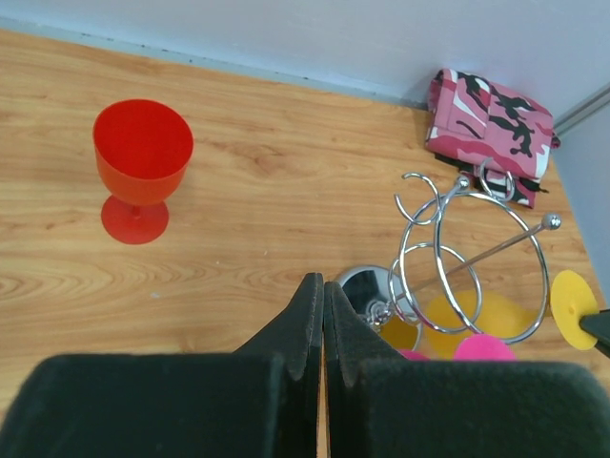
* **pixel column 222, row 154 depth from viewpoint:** 0.58 metres
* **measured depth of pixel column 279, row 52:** 0.66 metres
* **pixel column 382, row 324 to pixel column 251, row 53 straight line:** 0.46 metres
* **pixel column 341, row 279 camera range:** 0.55 metres
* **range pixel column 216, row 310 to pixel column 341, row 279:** 0.17 metres
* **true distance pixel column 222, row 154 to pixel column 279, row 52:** 0.21 metres
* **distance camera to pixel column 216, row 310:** 0.49 metres
